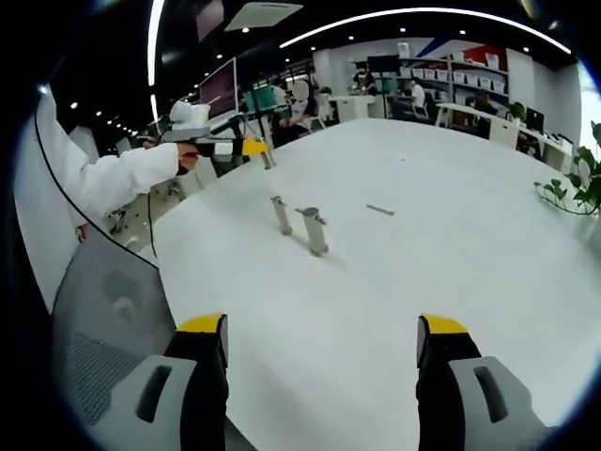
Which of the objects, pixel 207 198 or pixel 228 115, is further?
pixel 228 115

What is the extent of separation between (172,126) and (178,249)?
23.9cm

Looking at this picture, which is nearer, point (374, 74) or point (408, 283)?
point (408, 283)

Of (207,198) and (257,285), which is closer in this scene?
(257,285)

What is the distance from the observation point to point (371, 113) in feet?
10.909

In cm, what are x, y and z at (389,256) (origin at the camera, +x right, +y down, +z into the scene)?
(9.6, 3.4, 24.0)

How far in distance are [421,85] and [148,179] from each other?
5618mm

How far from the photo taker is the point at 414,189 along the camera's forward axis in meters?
0.349

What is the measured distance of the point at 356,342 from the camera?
16.7 cm

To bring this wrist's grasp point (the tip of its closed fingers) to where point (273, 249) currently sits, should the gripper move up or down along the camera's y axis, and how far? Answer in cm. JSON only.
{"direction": "up", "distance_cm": 3.3}

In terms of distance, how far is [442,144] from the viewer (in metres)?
0.555

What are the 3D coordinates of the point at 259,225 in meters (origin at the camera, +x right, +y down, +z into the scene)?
(-0.095, -0.009, 0.345)

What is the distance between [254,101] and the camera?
5.201 ft

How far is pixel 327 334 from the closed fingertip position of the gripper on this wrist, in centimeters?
6.8

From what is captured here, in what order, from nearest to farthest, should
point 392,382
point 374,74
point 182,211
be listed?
point 392,382, point 182,211, point 374,74

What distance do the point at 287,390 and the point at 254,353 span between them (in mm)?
54

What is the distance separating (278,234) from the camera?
12.42 inches

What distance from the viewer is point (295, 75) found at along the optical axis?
450.8 cm

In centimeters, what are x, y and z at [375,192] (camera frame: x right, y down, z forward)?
(11.8, -7.3, 36.4)

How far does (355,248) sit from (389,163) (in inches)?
12.24

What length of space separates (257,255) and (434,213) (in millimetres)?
289

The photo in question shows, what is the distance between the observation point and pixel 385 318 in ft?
0.590

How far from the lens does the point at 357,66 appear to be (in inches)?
156.95

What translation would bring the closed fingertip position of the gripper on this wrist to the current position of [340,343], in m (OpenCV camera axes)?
(0.022, 0.047, 0.043)

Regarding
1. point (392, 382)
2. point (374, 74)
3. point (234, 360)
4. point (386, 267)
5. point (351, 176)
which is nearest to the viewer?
point (392, 382)

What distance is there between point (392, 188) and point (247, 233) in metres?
0.287

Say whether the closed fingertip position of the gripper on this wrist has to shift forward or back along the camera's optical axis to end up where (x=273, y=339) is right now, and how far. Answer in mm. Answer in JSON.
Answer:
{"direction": "forward", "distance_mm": 57}
